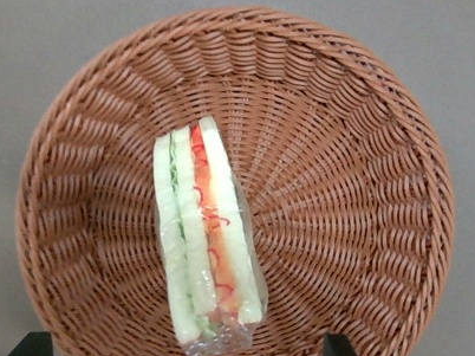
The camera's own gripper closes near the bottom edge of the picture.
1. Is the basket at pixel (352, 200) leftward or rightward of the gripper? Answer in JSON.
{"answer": "right"}
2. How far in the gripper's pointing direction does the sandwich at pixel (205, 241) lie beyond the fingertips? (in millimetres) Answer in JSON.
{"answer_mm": 98}
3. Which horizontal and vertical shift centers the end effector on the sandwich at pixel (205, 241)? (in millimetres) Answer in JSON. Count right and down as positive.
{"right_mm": 1, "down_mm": -10}
